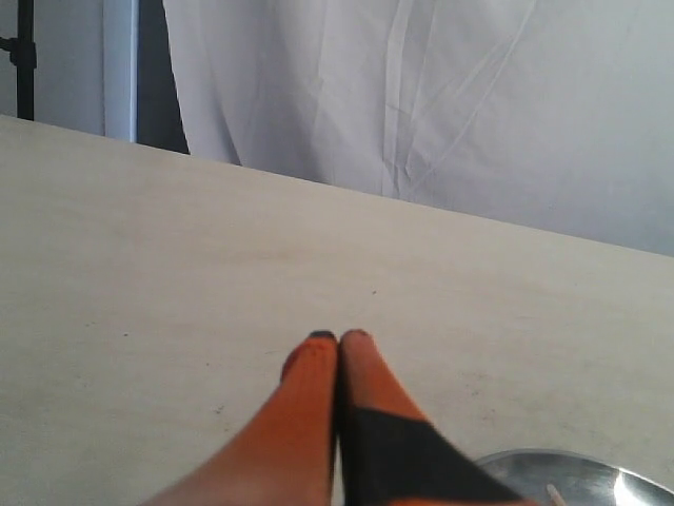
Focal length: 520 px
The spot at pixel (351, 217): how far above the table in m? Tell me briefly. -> Relative to the table, the height of the spot at pixel (351, 217) is 0.000 meters.
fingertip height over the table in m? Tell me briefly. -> To bring its tips level with the table, the hand must descend 0.187 meters.
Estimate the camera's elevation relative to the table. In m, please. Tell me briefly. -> The camera is 0.269 meters above the table.
